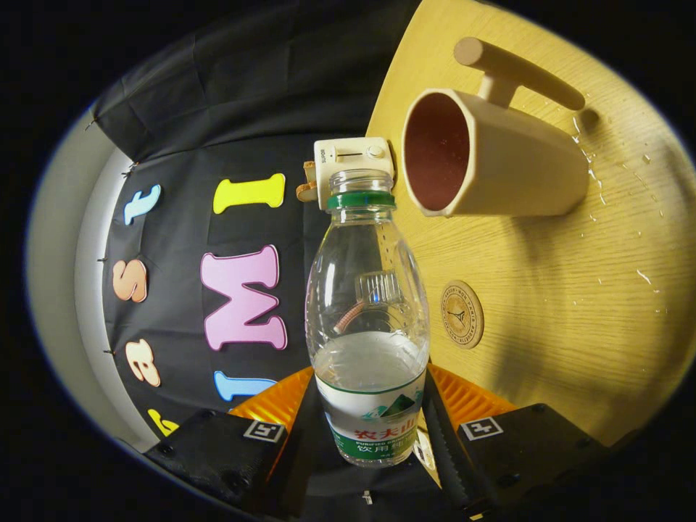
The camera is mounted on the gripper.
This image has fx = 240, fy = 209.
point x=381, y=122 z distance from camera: 48.3 cm
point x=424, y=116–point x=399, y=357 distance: 15.3 cm
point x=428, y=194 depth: 12.9 cm
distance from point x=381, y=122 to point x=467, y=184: 53.6 cm
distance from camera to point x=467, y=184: 8.0 cm
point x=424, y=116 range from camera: 11.3 cm
